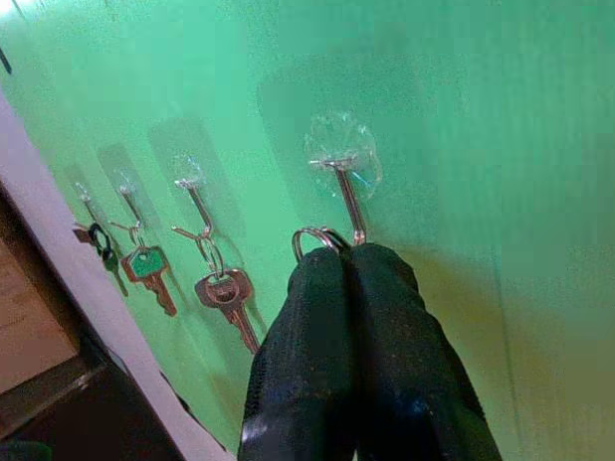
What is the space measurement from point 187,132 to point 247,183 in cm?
3.4

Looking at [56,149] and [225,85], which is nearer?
[225,85]

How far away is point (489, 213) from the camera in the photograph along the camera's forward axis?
88 mm

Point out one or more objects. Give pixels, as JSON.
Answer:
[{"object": "key ring", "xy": [313, 239]}]

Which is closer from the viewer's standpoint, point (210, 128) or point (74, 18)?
point (210, 128)

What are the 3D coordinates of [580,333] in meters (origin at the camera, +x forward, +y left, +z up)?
(0.087, -0.060, -0.023)

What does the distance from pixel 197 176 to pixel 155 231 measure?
0.293 ft

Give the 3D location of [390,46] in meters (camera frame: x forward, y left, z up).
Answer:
(0.084, -0.018, 0.039)

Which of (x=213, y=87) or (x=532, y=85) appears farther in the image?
(x=213, y=87)

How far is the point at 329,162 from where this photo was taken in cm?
11.1

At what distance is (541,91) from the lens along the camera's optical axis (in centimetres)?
7.1

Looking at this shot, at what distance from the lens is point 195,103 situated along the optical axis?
142 millimetres

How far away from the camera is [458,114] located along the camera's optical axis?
83 mm

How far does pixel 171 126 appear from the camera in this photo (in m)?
0.161

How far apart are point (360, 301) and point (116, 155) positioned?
190 mm

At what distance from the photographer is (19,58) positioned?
0.256 m

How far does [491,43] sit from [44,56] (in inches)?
9.54

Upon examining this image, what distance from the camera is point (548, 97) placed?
0.071 metres
